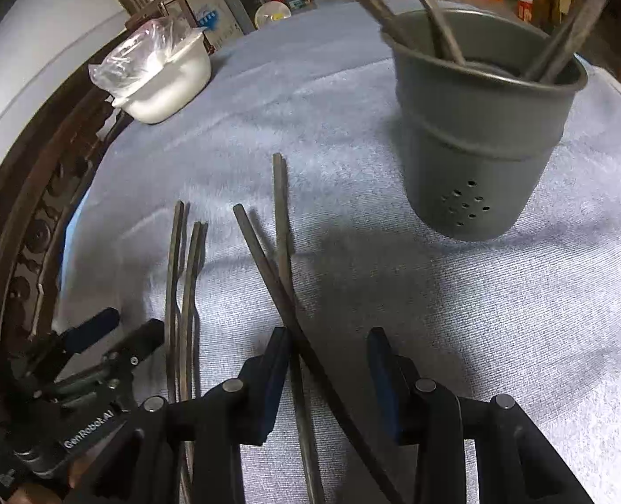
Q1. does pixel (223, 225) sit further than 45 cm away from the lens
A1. nope

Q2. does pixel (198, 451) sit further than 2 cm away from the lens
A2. yep

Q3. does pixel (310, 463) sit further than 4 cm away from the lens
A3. yep

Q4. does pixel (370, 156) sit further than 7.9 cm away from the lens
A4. yep

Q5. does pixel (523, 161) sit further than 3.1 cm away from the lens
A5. yep

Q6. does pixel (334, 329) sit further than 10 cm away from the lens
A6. yep

